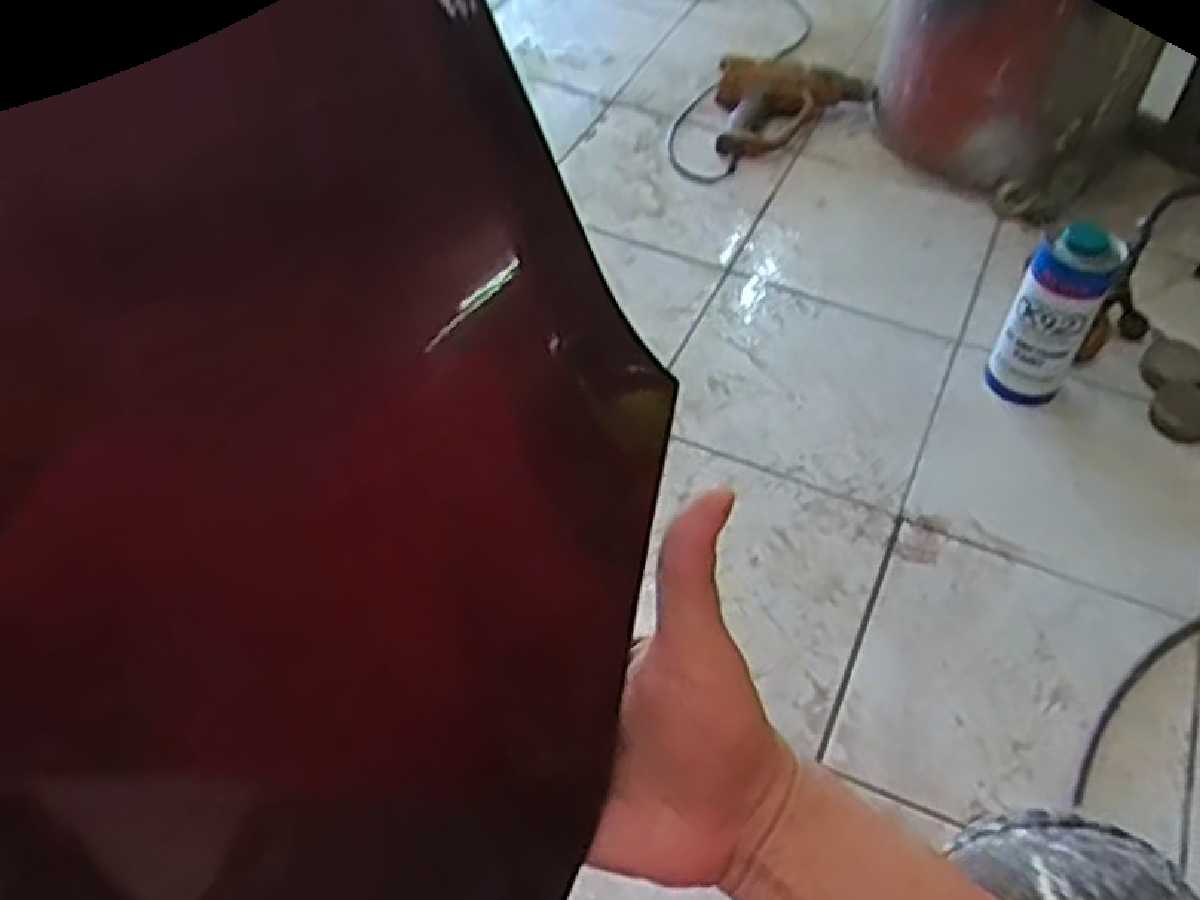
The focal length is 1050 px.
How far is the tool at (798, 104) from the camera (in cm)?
151.7
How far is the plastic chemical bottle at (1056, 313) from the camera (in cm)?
115.0
